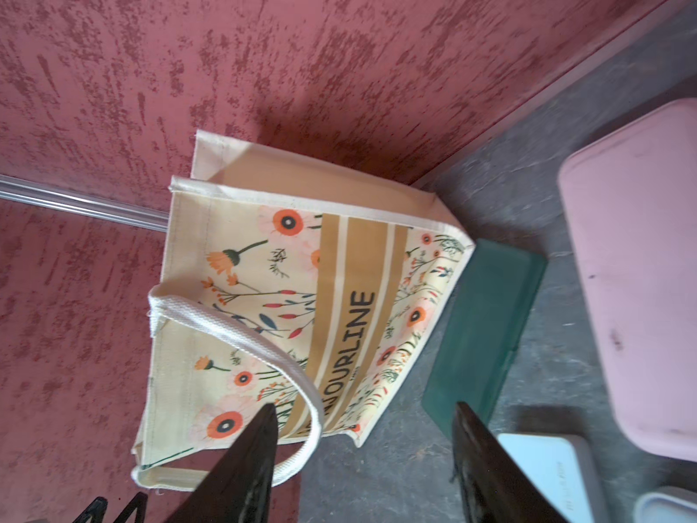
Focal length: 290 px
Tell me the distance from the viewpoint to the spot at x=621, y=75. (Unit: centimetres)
roughly 23.8 centimetres
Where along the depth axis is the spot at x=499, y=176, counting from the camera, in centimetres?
roughly 33.1 centimetres
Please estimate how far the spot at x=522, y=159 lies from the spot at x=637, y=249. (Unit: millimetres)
roughly 152 millimetres
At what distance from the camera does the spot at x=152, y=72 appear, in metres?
roughly 0.326 metres
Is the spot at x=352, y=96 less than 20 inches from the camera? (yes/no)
yes
